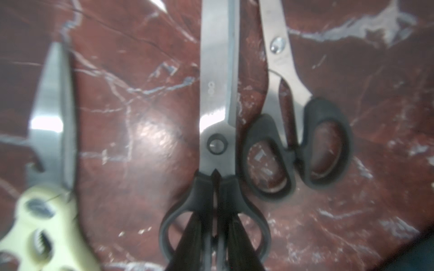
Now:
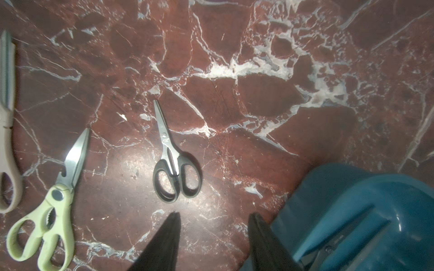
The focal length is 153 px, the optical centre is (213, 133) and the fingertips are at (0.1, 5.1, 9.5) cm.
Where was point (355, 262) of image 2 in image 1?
out of view
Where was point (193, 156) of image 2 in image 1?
[333, 100]
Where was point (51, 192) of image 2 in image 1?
[26, 205]
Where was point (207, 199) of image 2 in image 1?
[344, 185]
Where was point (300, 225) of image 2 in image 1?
out of view
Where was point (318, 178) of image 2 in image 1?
out of view
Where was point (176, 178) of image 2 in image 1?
[296, 154]
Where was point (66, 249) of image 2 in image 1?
out of view
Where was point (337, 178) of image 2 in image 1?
out of view
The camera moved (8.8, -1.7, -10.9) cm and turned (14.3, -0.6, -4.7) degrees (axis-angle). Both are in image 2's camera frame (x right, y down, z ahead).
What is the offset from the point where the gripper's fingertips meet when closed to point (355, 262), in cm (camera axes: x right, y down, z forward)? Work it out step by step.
Match in image 1: out of view, so can't triangulate
Depth: about 19.3 cm
Right of the camera: about 18.0 cm
Down from the camera: about 15.2 cm
Offset = (right, down, depth) - fingertips = (18.0, 15.2, 19.3) - (0.1, 5.1, 9.5) = (17.9, 10.1, 9.8) cm
If I closed now, would that point be between the fingertips? no
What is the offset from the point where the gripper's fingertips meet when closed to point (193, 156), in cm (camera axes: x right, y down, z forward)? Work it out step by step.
Match in image 1: (333, 100)
Lens distortion: small
With the camera's turn undone = (333, 100) rotated by (-14.3, 0.6, 4.7) degrees = (335, 148)
Shift in x = 335 - 193 = 142 px
Pixels from centre = 335 - 213 = 122 px
Depth = (focal length * move right - pixels from centre * move ahead) / shift = (153 * 8.8 - 122 * (-10.9)) / 142 = (1346.4 - (-1329.8)) / 142 = 2676.2 / 142 = 18.8 cm
Right of the camera: about -2.4 cm
Down from the camera: about 2.6 cm
Offset = (right, down, depth) - fingertips = (-2.4, 2.6, 18.8) - (0.1, 5.1, 9.5) = (-2.5, -2.5, 9.3) cm
If I closed now, would that point be between the fingertips? no
